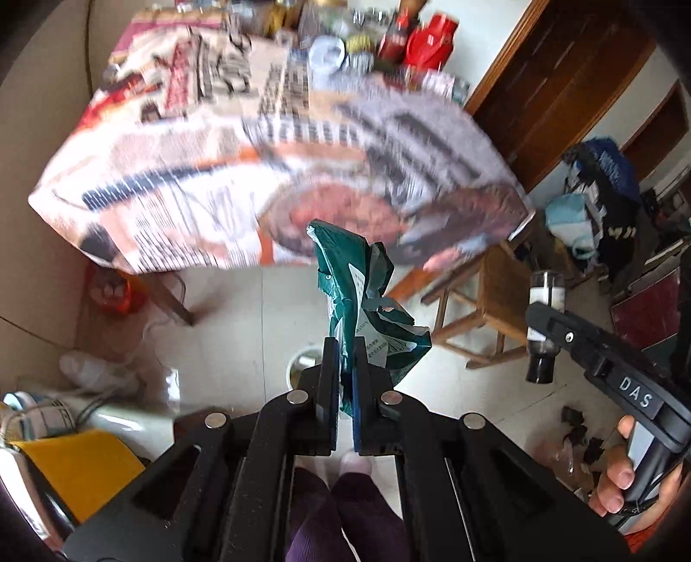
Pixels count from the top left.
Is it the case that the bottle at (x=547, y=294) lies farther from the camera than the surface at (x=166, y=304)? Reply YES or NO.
NO.

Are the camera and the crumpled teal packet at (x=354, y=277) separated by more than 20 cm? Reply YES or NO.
NO.

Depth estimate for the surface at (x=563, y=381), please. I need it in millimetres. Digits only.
1151

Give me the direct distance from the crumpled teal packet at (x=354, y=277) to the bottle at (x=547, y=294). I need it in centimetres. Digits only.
12.9

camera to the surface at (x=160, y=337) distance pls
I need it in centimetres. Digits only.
73.2

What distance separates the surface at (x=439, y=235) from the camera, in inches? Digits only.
15.0

